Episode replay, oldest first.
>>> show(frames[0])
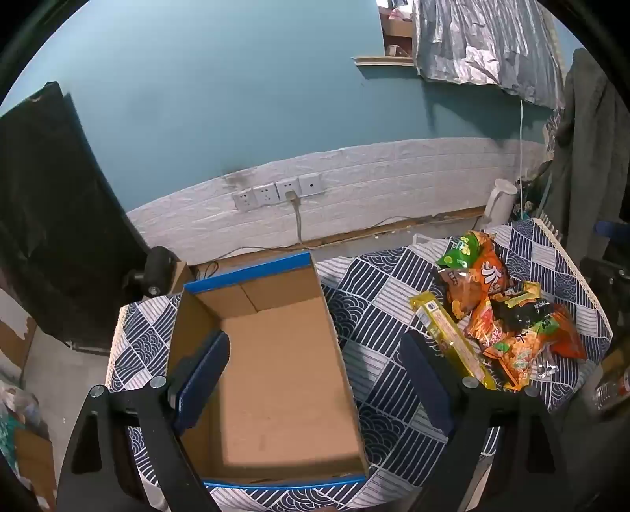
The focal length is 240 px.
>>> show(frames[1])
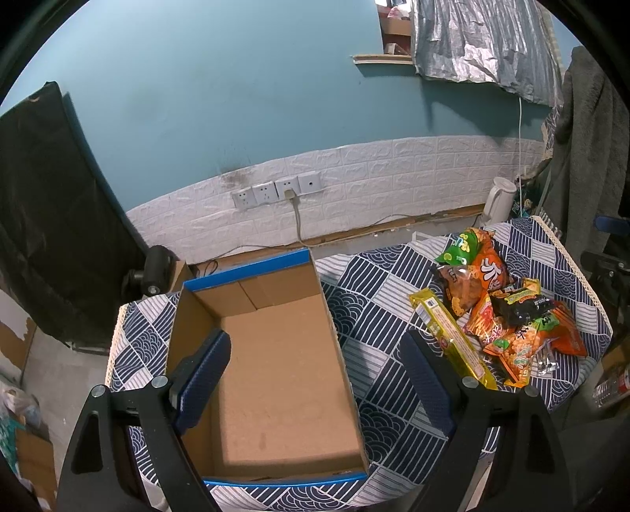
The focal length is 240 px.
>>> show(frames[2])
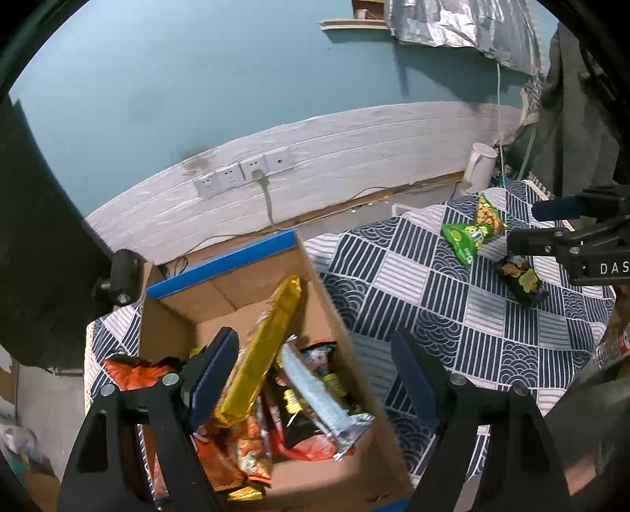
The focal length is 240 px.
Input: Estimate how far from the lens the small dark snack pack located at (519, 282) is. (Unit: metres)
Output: 0.280 m
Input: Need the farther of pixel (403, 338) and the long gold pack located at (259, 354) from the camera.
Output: the long gold pack located at (259, 354)
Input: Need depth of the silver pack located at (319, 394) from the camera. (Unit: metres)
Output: 0.194 m
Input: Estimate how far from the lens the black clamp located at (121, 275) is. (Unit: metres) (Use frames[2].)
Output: 0.691 m
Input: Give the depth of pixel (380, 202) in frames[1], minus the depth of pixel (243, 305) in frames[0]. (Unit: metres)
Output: 0.534 m
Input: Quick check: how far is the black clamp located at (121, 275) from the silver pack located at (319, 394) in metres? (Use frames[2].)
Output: 0.875 m
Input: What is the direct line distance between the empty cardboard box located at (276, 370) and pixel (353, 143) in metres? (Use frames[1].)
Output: 0.742 m
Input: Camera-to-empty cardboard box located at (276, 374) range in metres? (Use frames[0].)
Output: 0.347 m
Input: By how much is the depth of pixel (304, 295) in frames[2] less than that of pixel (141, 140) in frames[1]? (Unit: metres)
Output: 0.258 m
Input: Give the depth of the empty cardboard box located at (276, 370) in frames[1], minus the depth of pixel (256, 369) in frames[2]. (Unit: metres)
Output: 0.139 m
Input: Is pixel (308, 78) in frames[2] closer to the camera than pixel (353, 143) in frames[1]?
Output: yep
